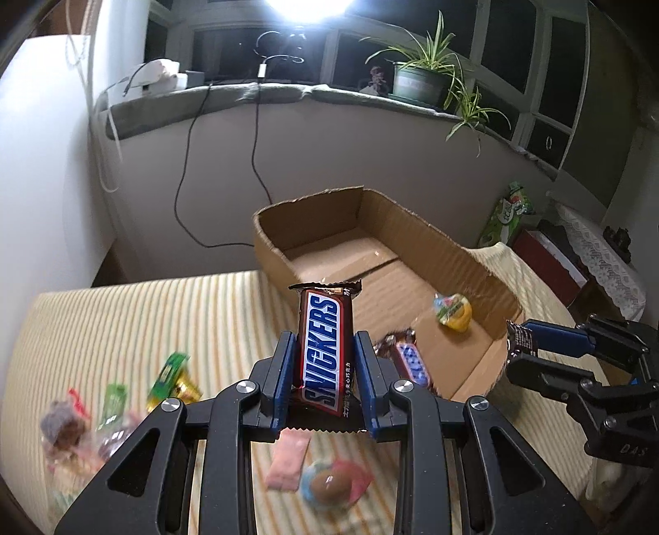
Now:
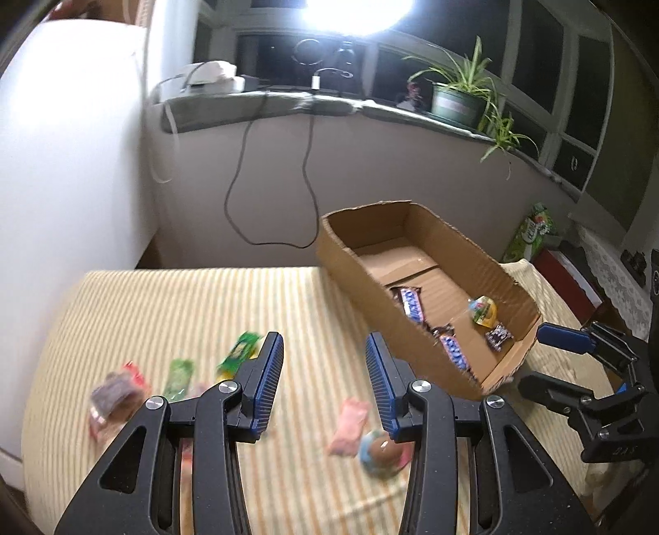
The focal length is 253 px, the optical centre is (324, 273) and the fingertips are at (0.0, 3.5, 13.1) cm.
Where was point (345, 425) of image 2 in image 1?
[281, 457]
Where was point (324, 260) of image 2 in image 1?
[262, 262]
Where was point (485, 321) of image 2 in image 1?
[453, 322]
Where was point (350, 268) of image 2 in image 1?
[282, 271]
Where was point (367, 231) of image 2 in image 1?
[313, 225]
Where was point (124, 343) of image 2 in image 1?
[68, 368]
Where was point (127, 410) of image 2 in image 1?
[70, 438]
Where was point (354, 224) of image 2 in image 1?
[295, 219]
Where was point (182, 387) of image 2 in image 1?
[115, 414]
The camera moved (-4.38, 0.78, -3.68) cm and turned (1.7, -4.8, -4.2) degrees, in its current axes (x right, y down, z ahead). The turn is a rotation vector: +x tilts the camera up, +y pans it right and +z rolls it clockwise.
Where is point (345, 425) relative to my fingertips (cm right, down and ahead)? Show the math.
In image 1: (281, 457)
Lens distortion: too large to triangulate
Depth ≈ 17.5 cm
Right of the camera ≈ 1.6 cm
Down from the camera ≈ 12.1 cm
Offset = (right, down, depth) − fingertips = (1.6, 12.1, 17.5) − (0.0, 3.5, 13.1) = (1.6, 8.6, 4.4) cm
Would the fingertips close on that exact spot? no
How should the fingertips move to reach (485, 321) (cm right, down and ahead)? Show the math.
In image 1: (453, 322)
Lens distortion: too large to triangulate
Depth ≈ 25.1 cm
Right of the camera ≈ 19.0 cm
Down from the camera ≈ 5.7 cm
Offset = (right, down, depth) − fingertips = (19.0, 5.7, 25.1) − (0.0, 3.5, 13.1) = (19.0, 2.2, 12.0) cm
Would the fingertips close on that exact spot? no
